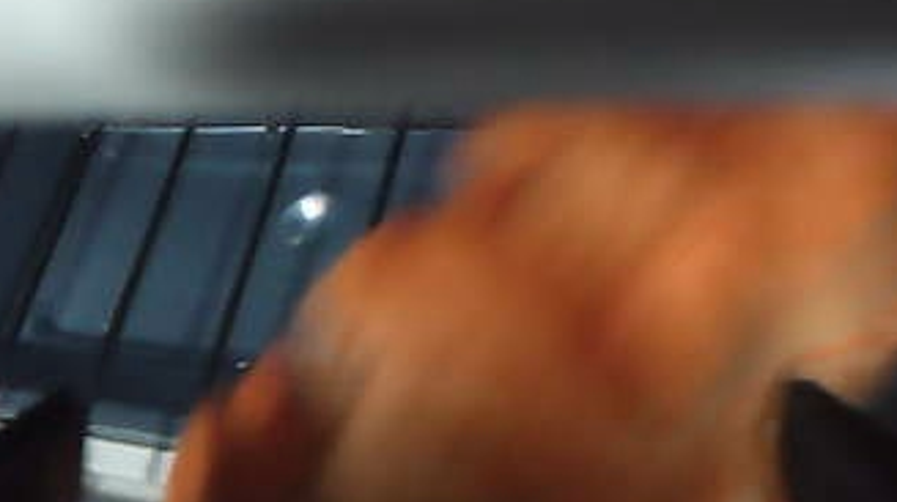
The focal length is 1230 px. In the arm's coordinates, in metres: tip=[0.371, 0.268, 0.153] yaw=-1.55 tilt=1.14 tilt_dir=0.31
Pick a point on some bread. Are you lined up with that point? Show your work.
Bread: at (577, 407)
Where the gripper would land if it went straight down: (440, 427)
Error right in the picture ≈ 0.016 m
Error up in the picture ≈ -0.002 m
Picture right, in the arm's axes = (cos(yaw), sin(yaw)) = (cos(-1.55), sin(-1.55)) = (0.021, -1.000)
Picture up, in the arm's axes = (-sin(yaw), cos(yaw)) = (1.000, 0.021)
Move = error right · picture right + error up · picture up = 0.016 · (0.021, -1.000) + (-0.002) · (1.000, 0.021) = (-0.002, -0.016) m
Goal = tip + move = (0.371, 0.268) + (-0.002, -0.016) = (0.369, 0.252) m
Distance to move = √((-0.002)² + (-0.016)²) = 0.016 m
Lined up (within 0.02 m)? 0.016 < 0.02, so yes
